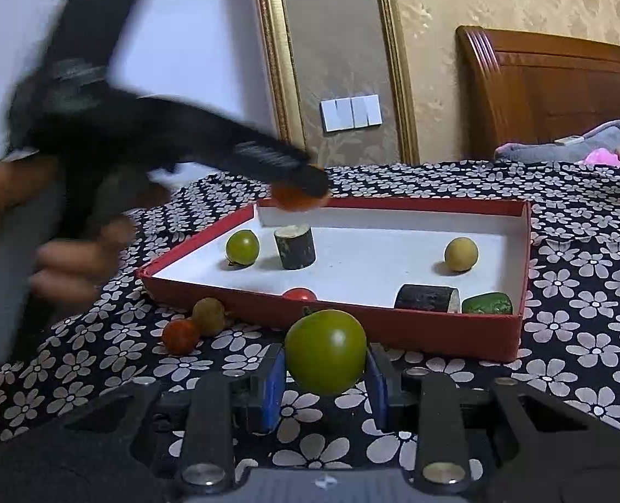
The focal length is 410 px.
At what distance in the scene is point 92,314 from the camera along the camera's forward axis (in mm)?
349

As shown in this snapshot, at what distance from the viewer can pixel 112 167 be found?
158 millimetres

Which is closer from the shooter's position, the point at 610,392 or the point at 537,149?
the point at 610,392

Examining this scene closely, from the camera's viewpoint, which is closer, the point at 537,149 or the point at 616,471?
the point at 616,471

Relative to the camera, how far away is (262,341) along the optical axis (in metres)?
0.282

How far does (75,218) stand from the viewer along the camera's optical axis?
15.4 cm

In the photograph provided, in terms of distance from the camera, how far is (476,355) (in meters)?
0.219

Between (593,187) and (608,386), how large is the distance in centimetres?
42.8

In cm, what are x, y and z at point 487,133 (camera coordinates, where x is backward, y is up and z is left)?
(-117.2, 37.7, -55.7)

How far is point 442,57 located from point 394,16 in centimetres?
22.9

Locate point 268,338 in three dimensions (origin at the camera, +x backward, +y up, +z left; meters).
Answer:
(-0.287, -0.062, 0.029)

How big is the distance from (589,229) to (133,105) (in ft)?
1.353

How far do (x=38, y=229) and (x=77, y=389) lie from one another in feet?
0.505

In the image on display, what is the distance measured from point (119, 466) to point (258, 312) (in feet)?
0.773

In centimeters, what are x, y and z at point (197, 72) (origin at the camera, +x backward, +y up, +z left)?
(-107.2, 51.4, 32.6)

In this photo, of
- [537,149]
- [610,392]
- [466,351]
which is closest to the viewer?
[610,392]

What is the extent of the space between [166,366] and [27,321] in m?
0.120

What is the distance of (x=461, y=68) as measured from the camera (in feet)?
3.923

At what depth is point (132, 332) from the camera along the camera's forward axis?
311 mm

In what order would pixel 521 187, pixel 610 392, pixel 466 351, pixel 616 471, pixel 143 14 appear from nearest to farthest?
pixel 616 471
pixel 610 392
pixel 466 351
pixel 521 187
pixel 143 14

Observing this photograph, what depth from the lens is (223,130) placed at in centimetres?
15.4

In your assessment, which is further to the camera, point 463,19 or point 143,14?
point 463,19

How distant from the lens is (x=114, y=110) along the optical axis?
134mm
